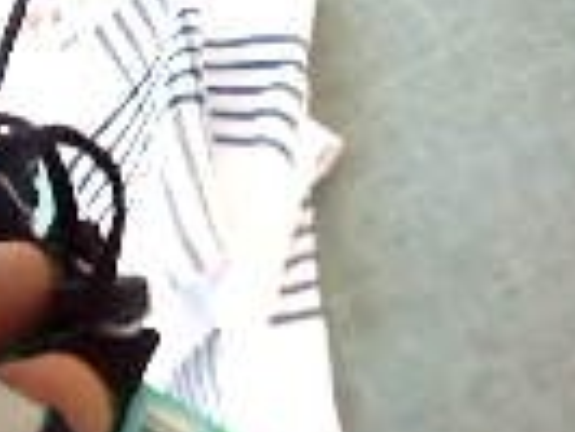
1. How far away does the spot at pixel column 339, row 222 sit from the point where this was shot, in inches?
Approx. 5.8 in.
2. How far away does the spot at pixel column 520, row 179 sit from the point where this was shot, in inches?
Approx. 4.2 in.
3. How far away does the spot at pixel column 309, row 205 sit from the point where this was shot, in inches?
Approx. 6.2 in.
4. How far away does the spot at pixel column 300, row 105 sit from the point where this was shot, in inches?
Approx. 5.9 in.
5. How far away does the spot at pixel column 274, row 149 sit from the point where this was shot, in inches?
Approx. 5.6 in.
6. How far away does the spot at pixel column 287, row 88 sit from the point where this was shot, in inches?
Approx. 5.8 in.
